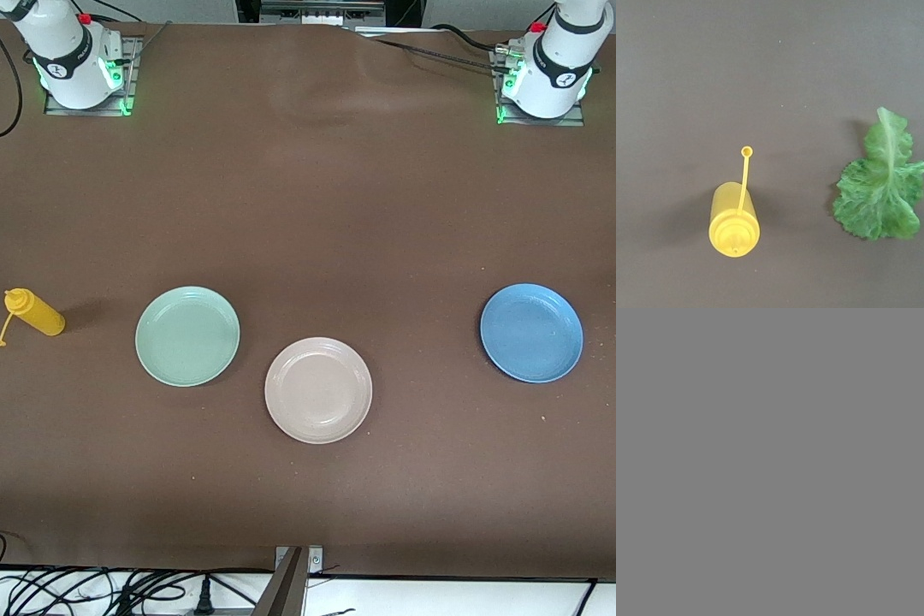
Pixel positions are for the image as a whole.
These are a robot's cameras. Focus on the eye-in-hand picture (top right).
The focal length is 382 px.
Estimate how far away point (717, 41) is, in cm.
44.5
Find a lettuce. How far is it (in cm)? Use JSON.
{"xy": [881, 193], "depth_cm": 46.8}
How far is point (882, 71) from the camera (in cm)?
45.2
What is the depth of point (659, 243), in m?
0.508
